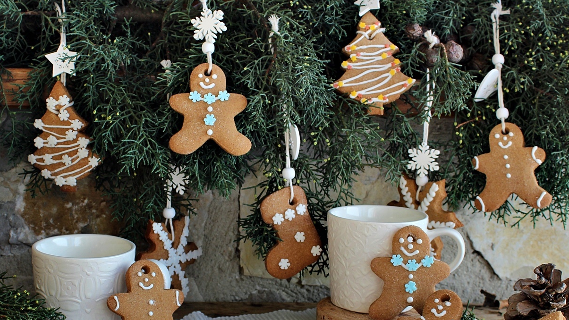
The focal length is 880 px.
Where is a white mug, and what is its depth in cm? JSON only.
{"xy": [369, 245], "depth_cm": 73.8}
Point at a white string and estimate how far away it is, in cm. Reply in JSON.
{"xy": [497, 54], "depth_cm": 77.9}
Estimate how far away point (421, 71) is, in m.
0.778
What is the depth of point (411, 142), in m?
0.817
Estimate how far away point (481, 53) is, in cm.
80.3
